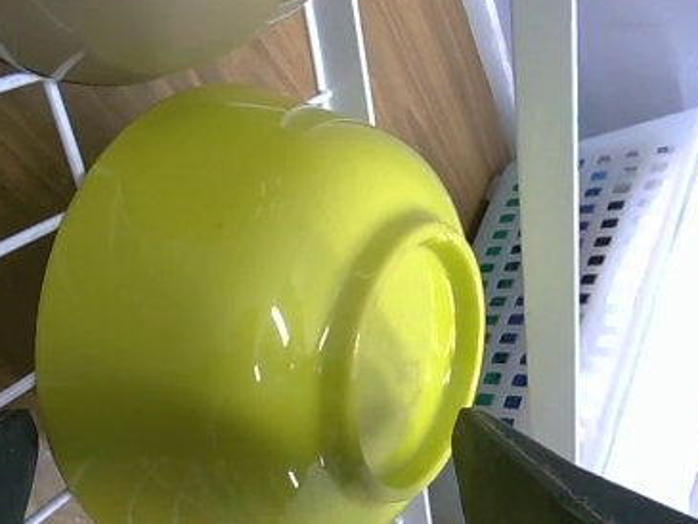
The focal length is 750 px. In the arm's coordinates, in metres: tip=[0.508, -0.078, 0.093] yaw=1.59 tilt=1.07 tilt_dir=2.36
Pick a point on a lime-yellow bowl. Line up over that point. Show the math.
Lime-yellow bowl: at (261, 316)
Spot straight below the gripper: (240, 430)
Offset right in the image: about -0.012 m, after correcting for the viewing angle (in raw pixels, the point is right of the landing spot)
Offset up in the image: about 0.027 m
Image right, in the arm's axes = (cos(yaw), sin(yaw)) = (cos(1.59), sin(1.59)) = (-0.019, 1.000)
Image up, in the arm's axes = (-sin(yaw), cos(yaw)) = (-1.000, -0.019)
Move = offset right * image right + offset up * image up = -0.012 * (-0.019, 1.000) + 0.027 * (-1.000, -0.019) = (-0.027, -0.013) m
Target = tip + move = (0.508, -0.078) + (-0.027, -0.013) = (0.481, -0.091) m
Distance to move = sqrt((-0.027)^2 + (-0.013)^2) = 0.030 m
Already lined up (within 0.02 m)? 0.030 >= 0.02, so no
